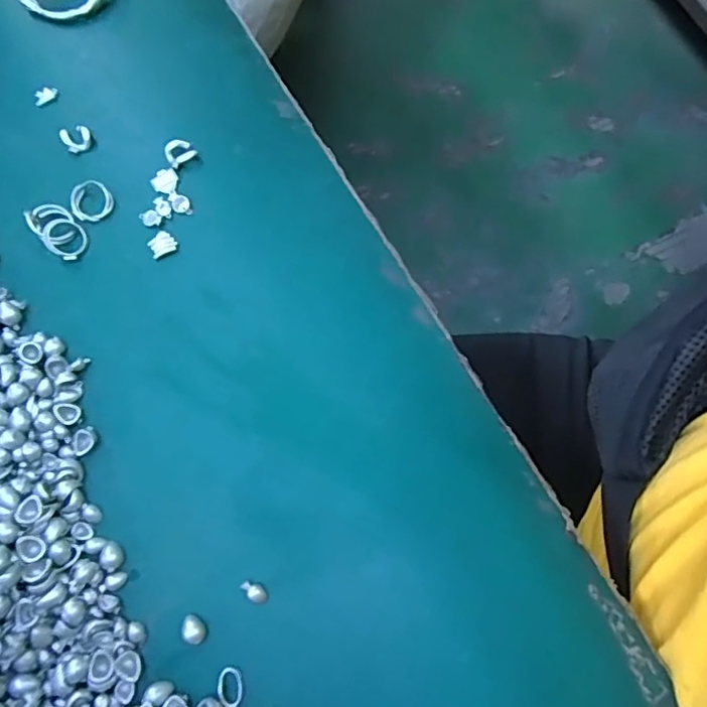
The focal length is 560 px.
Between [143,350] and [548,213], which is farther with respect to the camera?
[548,213]

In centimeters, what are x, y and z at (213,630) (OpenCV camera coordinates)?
(-6.2, 12.3, 25.0)

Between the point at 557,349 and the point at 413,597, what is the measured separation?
0.241 metres

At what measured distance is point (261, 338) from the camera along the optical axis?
284 millimetres

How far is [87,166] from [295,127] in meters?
0.117

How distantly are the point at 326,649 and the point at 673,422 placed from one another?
0.694ft

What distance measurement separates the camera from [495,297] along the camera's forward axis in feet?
3.411

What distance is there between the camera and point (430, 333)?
0.281 meters

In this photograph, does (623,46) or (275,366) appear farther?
(623,46)

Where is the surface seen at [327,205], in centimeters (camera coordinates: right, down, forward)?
(-1.4, -7.9, 30.0)

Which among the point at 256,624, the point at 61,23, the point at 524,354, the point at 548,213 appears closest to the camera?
the point at 256,624

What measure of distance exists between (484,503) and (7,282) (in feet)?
0.874

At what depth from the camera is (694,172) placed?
107.9cm

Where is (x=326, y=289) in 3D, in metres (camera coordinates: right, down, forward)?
(-0.014, -0.033, 0.288)

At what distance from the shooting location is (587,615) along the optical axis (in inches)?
9.65

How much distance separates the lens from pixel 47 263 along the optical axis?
11.73 inches

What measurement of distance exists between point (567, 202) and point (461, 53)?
0.398m

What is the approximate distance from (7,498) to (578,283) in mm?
991

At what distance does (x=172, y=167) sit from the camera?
308 mm

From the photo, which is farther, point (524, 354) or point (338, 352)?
point (524, 354)

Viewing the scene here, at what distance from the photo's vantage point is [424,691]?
0.240 metres

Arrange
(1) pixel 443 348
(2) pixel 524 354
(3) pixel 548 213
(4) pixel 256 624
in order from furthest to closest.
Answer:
1. (3) pixel 548 213
2. (2) pixel 524 354
3. (1) pixel 443 348
4. (4) pixel 256 624

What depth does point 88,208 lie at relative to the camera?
0.995 ft
